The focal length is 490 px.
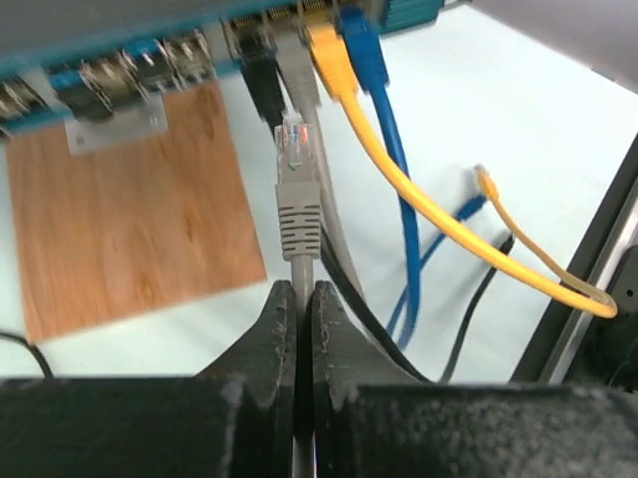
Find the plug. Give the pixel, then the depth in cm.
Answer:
[297,179], 14.4 cm

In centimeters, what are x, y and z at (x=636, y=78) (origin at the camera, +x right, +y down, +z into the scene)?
(36.1, -18.2, 54.9)

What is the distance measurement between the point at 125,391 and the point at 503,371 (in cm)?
45.2

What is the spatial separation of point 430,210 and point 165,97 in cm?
38.9

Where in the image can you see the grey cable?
[304, 270]

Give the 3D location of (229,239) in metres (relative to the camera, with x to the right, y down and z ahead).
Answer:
(-0.085, 0.000, 0.456)

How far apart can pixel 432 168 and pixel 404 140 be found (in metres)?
0.040

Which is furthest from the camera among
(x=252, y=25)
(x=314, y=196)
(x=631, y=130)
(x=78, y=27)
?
(x=631, y=130)

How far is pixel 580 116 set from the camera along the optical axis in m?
0.497

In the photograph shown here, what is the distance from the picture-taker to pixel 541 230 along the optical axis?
1.533 ft

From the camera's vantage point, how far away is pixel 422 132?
487 mm

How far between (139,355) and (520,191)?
15.44 inches

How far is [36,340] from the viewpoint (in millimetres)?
427

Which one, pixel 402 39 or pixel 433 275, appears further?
pixel 402 39

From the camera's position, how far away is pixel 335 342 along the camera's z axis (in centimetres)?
9.5

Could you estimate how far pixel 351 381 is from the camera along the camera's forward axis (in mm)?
75

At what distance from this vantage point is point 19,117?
18.2 centimetres

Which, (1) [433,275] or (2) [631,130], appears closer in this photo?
(1) [433,275]

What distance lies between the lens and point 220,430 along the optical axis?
0.112ft
